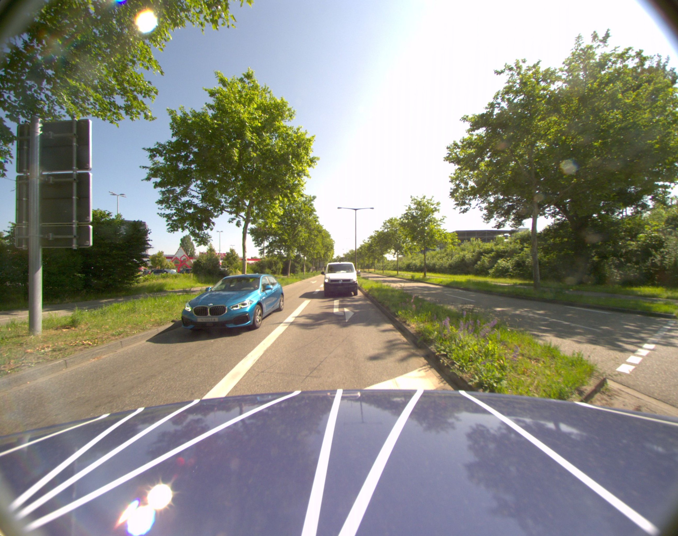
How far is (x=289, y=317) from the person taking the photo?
8325mm

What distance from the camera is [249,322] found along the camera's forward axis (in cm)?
589

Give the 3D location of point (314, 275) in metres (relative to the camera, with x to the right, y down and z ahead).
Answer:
(-4.87, 1.01, 44.28)

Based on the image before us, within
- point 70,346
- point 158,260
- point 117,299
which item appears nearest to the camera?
point 70,346

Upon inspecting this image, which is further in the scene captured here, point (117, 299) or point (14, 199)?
point (117, 299)

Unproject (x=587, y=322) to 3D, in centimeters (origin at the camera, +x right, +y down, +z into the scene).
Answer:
(844, 175, 814)

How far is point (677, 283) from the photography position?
49.4ft

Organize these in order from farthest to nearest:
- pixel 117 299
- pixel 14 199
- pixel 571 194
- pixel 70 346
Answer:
pixel 571 194 → pixel 117 299 → pixel 14 199 → pixel 70 346

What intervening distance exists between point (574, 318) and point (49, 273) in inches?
885

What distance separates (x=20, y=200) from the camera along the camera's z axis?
5451 millimetres

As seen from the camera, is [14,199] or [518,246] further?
[518,246]

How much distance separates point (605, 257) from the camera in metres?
19.9

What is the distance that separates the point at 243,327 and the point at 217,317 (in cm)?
63

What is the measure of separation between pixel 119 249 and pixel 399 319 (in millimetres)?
16427

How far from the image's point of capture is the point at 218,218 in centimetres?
1583

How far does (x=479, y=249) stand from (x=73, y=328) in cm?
4682

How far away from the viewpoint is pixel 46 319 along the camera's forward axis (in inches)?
320

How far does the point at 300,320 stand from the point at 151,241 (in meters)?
14.1

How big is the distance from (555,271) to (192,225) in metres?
34.7

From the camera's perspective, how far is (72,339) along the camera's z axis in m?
5.54

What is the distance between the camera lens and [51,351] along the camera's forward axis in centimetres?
470

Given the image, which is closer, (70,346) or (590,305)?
(70,346)

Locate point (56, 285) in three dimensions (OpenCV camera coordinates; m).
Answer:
(-13.32, 0.68, 11.17)
